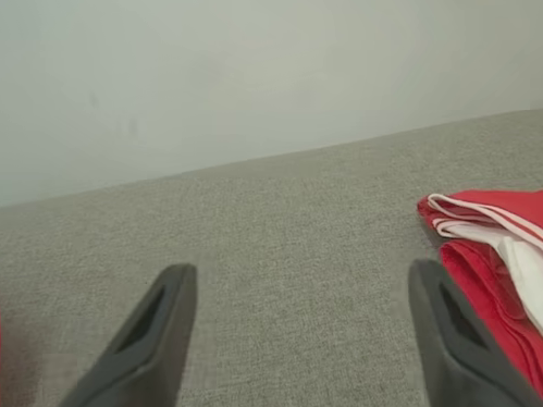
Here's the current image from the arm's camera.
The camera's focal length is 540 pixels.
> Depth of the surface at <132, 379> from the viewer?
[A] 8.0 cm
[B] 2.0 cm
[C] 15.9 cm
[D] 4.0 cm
[A]
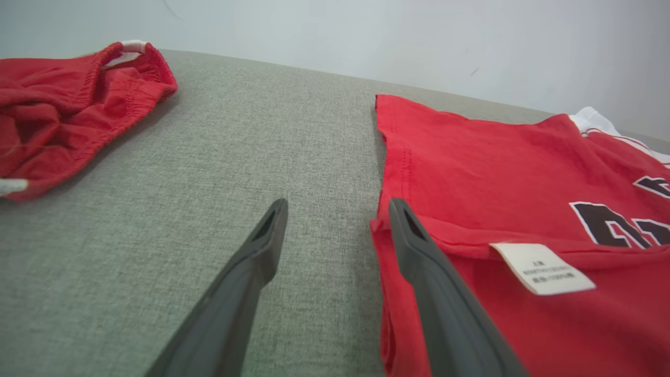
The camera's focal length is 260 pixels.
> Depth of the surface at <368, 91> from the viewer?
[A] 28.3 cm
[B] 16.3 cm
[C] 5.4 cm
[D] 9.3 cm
[A]
